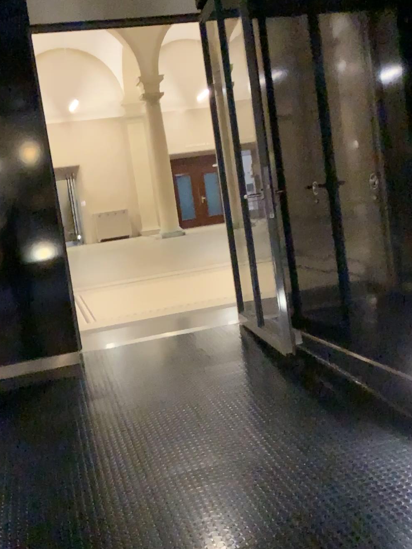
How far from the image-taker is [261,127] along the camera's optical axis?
4.07 metres

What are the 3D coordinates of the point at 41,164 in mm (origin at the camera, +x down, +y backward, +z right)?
(-792, -4738, -1191)

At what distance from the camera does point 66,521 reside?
2.70 m

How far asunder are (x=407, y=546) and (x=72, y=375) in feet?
8.74

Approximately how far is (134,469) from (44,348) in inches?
77.5

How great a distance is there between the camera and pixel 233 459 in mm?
3062

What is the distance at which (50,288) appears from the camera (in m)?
4.89

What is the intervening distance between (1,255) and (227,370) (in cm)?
185

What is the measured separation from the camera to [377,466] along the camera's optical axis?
2.88 m

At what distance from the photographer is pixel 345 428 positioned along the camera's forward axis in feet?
10.8

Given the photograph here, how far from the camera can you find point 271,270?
460 cm

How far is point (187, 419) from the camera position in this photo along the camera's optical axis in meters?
3.59

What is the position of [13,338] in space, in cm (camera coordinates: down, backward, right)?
(47, -489, -142)

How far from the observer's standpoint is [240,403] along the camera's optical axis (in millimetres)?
3734

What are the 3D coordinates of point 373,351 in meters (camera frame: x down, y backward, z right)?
(0.42, -3.67, 0.92)
